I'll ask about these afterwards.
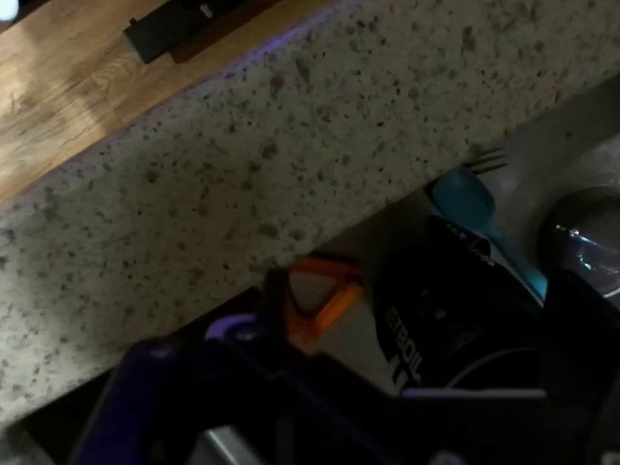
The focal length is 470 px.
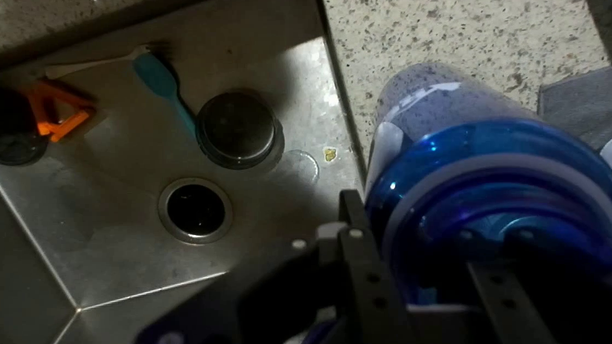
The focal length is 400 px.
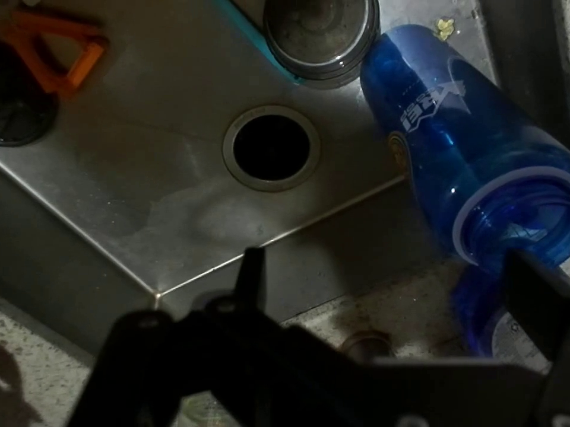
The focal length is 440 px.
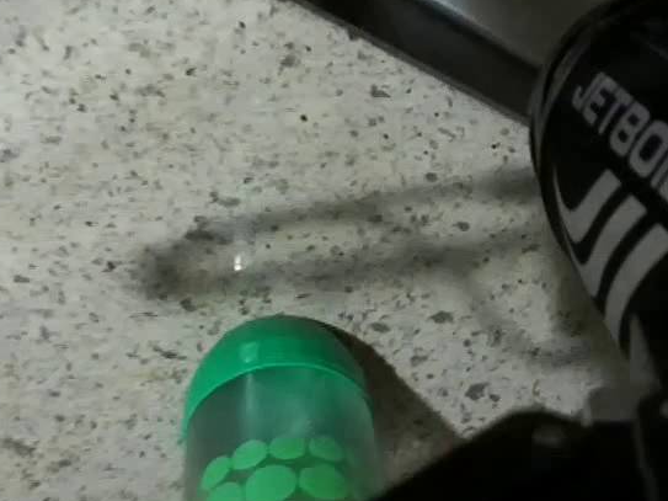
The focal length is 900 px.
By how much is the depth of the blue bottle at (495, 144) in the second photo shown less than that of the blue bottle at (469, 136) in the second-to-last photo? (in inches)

5.0 inches

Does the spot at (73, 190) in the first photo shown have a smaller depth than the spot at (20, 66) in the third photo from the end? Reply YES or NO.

YES

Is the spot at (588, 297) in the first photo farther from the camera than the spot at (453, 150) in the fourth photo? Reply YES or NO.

NO

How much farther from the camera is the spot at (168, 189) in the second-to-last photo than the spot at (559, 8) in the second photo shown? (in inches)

6.7 inches

